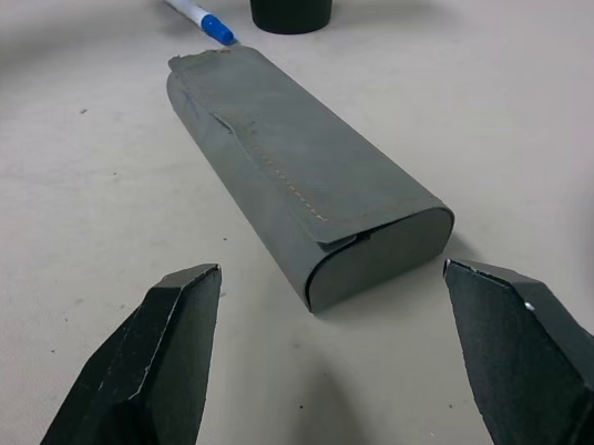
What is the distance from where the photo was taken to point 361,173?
16.1cm

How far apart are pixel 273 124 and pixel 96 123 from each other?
4.45 inches

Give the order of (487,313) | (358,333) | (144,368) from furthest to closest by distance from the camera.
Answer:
(358,333) > (487,313) > (144,368)

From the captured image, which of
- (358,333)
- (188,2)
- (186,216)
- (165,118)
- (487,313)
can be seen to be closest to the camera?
(487,313)

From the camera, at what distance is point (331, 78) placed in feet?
0.876

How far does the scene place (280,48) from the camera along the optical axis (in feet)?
0.968

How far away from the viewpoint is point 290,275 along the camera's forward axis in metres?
0.148

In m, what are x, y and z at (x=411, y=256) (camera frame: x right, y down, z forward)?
(0.041, 0.012, 0.158)

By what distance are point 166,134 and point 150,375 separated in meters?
0.188

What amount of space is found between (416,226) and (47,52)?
0.288m

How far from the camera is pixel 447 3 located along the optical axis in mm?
341

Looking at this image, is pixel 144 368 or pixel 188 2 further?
pixel 188 2

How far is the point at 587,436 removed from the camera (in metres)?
0.062

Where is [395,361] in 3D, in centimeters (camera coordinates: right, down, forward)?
(3.1, 4.4, 13.9)

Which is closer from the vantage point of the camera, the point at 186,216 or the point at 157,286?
the point at 157,286

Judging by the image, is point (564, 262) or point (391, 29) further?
point (391, 29)

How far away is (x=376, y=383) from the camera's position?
13.4 cm

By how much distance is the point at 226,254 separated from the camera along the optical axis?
0.172 metres

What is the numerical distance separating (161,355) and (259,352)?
8.0cm

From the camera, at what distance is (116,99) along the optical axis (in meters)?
0.255

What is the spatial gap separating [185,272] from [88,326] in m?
0.081

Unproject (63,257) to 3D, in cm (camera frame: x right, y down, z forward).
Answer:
(-9.3, 1.4, 17.0)

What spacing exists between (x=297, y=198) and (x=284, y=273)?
28 mm
